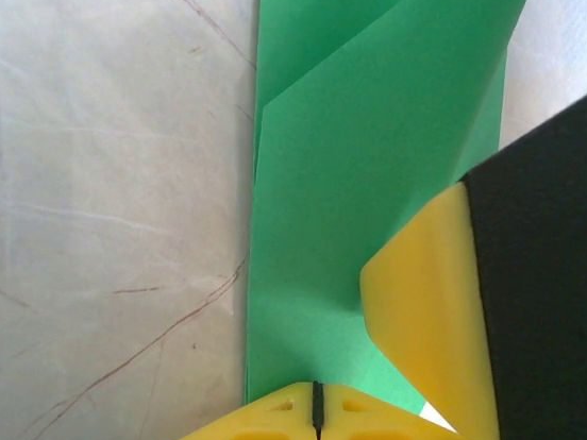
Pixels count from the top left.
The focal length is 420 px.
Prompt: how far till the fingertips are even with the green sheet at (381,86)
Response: Around 3.3cm

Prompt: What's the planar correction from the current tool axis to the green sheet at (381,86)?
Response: Right by 1.4cm and up by 6.4cm

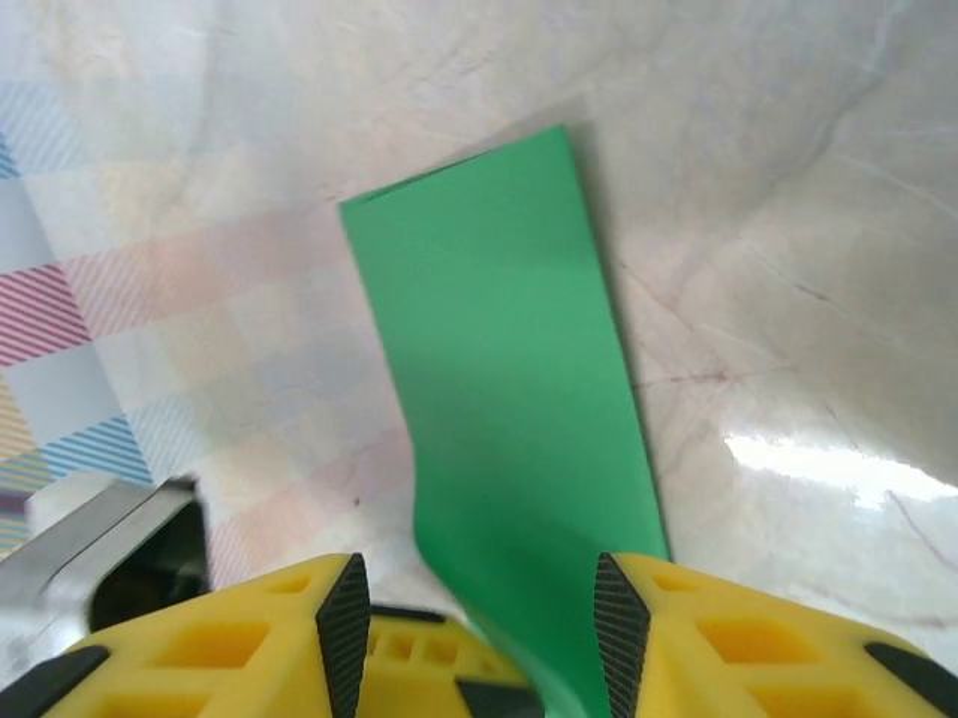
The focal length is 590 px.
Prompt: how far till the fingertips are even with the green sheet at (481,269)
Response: Around 7.4cm

